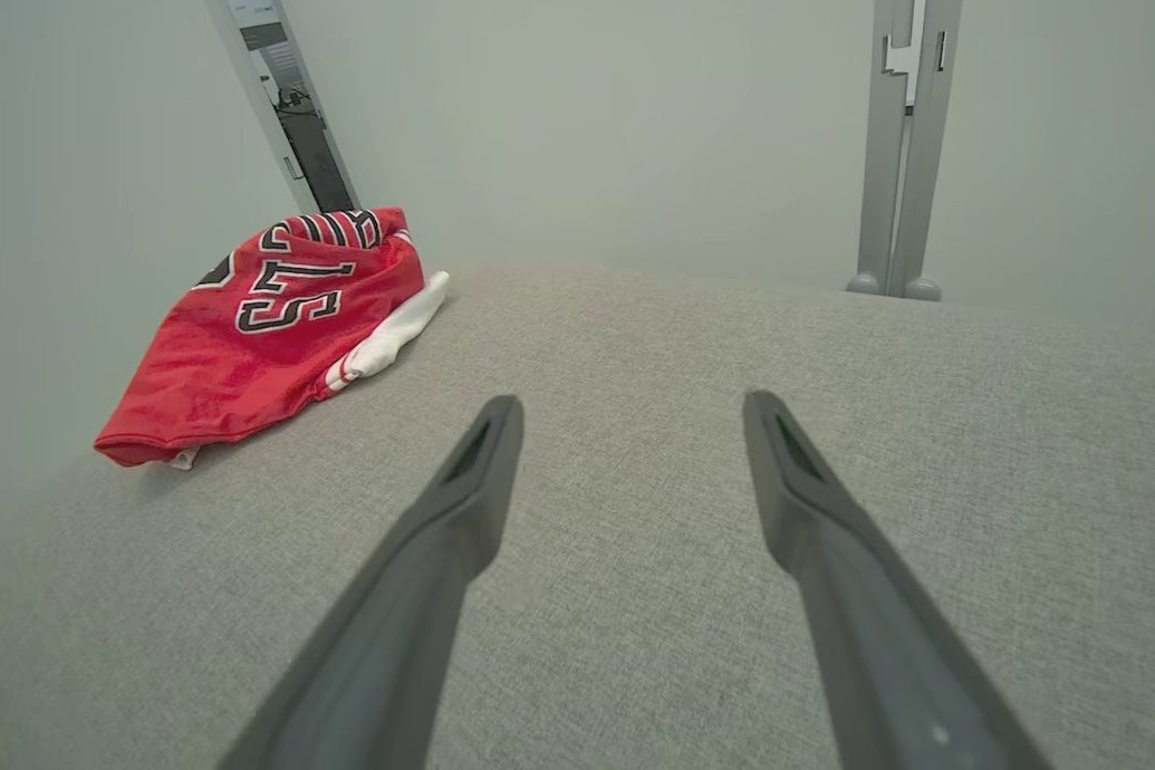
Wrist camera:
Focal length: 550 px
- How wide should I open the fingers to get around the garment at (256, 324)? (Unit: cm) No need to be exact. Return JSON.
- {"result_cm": 11}
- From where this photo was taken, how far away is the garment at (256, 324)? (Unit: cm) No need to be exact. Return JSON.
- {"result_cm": 37}
